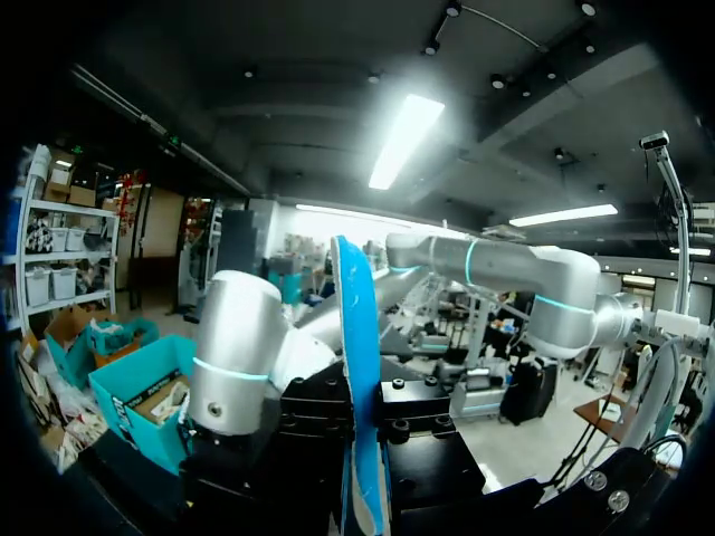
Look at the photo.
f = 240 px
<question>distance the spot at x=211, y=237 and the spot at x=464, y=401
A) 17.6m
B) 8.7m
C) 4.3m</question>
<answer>C)</answer>
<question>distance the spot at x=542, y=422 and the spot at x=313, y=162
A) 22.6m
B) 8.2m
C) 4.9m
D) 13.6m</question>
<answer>C)</answer>
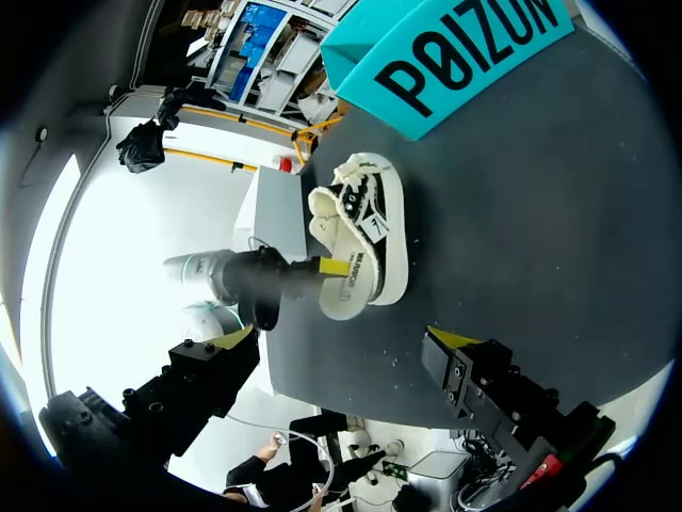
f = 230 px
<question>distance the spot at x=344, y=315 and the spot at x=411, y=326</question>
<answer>0.1m</answer>
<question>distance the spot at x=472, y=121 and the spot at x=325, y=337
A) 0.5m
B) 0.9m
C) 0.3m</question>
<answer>A)</answer>
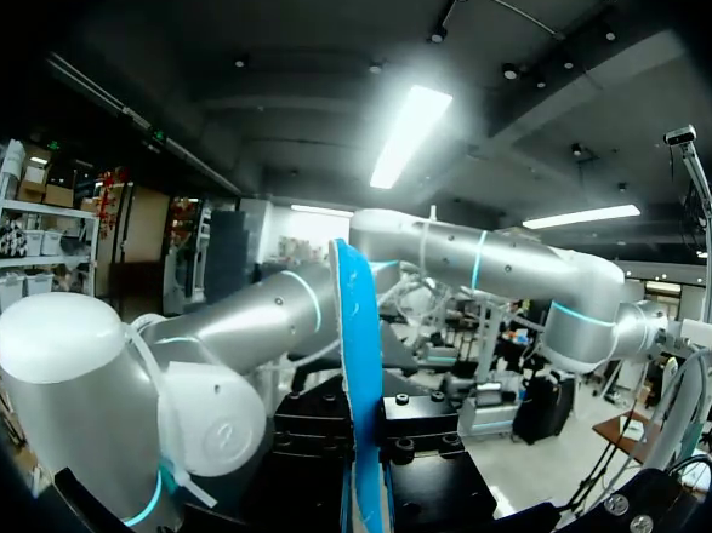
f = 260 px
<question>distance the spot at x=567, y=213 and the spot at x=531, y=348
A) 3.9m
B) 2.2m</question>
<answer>B)</answer>
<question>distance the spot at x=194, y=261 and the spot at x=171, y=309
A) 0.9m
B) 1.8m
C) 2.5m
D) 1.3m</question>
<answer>A)</answer>
